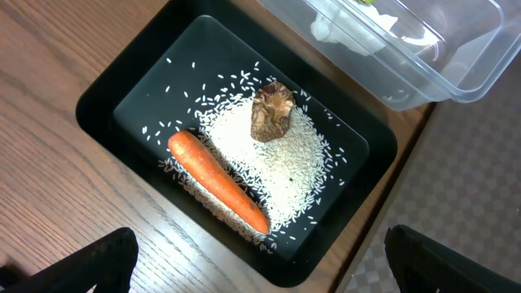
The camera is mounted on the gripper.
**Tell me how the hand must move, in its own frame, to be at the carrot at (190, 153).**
0.068 m to the left, 0.045 m down, 0.154 m forward

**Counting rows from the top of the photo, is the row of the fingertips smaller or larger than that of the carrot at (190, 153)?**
larger

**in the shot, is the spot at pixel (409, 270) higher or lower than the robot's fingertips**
lower

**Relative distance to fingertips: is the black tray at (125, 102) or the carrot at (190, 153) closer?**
the carrot

